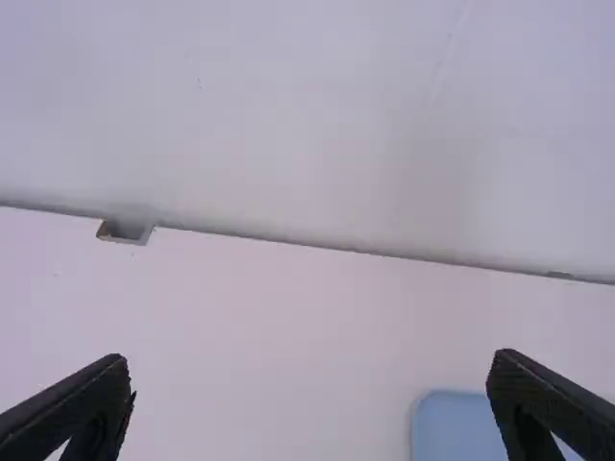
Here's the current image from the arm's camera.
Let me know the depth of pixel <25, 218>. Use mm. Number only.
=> 478
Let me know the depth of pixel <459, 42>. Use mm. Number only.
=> 290
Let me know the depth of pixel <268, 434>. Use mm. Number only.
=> 352
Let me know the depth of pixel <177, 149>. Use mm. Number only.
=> 409
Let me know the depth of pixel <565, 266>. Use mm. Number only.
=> 499
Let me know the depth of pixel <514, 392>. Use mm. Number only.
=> 83
